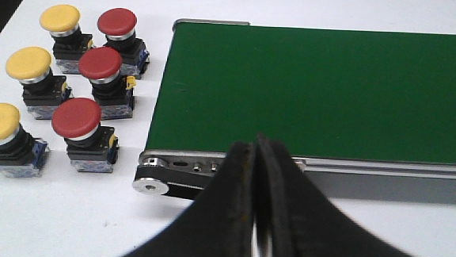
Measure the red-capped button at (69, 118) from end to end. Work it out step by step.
Physical size: about 3.7 cm
Edges: (52, 118), (100, 118)
Size in the image = 100 - 52 = 48 px
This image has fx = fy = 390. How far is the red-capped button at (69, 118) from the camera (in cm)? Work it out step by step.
Depth = focal length * physical size / size in the image = 390 * 3.7 / 48 = 30.1 cm
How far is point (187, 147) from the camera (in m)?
0.309
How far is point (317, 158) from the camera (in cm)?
30.8
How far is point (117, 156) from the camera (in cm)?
37.7
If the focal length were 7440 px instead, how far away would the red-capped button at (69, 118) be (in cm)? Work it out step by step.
Depth = focal length * physical size / size in the image = 7440 * 3.7 / 48 = 573.5 cm
